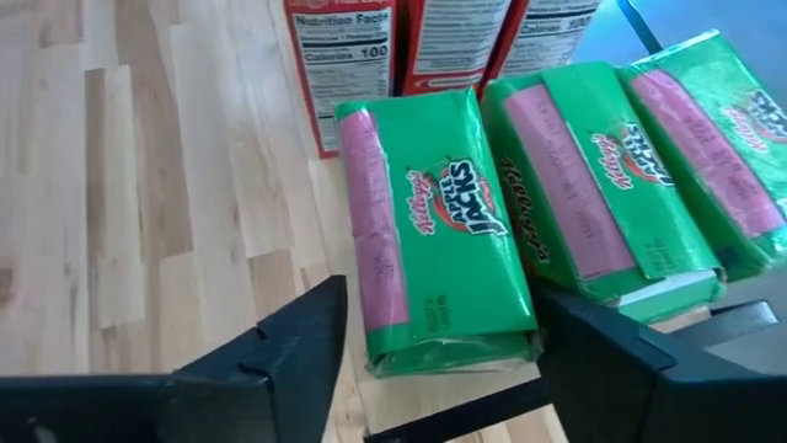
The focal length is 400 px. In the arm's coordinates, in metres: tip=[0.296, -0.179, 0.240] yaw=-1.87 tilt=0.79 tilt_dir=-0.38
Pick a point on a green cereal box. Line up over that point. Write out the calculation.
Green cereal box: pixel (715, 121)
Spot straight below the gripper: (439, 289)
Offset right in the picture ~ 0.078 m
Offset up in the picture ~ 0.045 m
Picture right, in the arm's axes = (cos(yaw), sin(yaw)) = (cos(-1.87), sin(-1.87)) = (-0.295, -0.956)
Picture up, in the arm's axes = (-sin(yaw), cos(yaw)) = (0.956, -0.295)
Move = offset right * picture right + offset up * picture up = 0.078 * (-0.295, -0.956) + 0.045 * (0.956, -0.295) = (0.020, -0.088) m
New position = tip + move = (0.296, -0.179) + (0.020, -0.088) = (0.316, -0.267) m
Distance to move = sqrt(0.020**2 + (-0.088)**2) = 0.090 m
Lined up before the move (within 0.02 m)? 0.090 >= 0.02, so no
